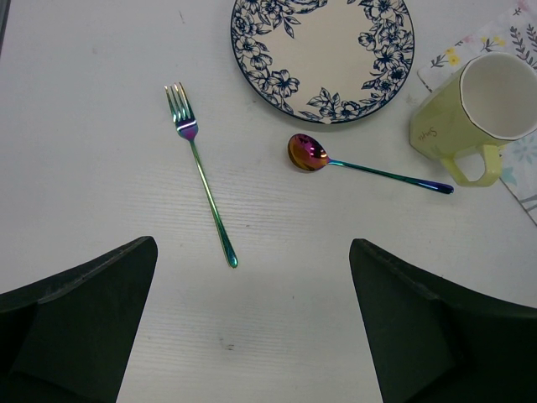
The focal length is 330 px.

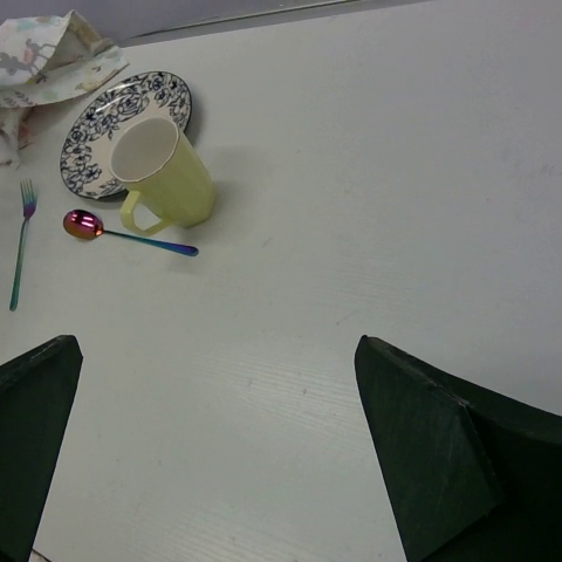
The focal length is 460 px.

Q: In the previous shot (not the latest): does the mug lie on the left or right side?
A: Right
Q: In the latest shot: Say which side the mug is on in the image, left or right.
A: Left
